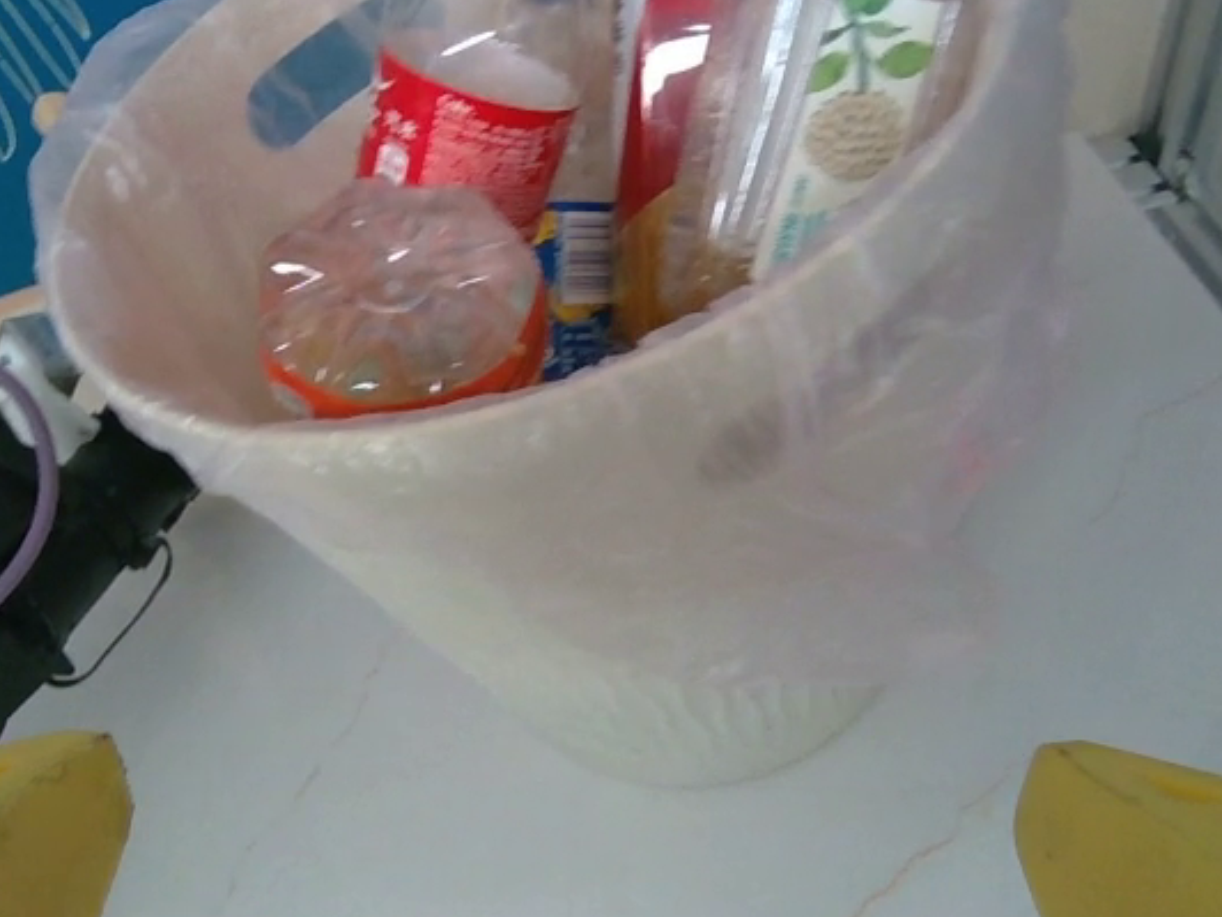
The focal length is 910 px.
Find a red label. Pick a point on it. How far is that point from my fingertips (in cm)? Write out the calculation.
Where the fingertips would meet: pixel (571, 782), depth ≈ 9.4 cm
Red label: pixel (437, 136), depth ≈ 25.7 cm
Forward = object depth - fingertip depth = 25.7 - 9.4 = 16.3 cm
Right of the fingertips ≈ -3.6 cm
Down from the fingertips ≈ -12.6 cm
Total distance = sqrt(forward^2 + right^2 + down^2) = sqrt(16.3^2 + (-3.6)^2 + (-12.6)^2) = 20.9 cm
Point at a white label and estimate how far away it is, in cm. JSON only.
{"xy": [876, 56], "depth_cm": 21.0}
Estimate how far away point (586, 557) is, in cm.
19.3
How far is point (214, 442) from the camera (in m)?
0.19
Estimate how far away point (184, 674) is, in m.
0.53
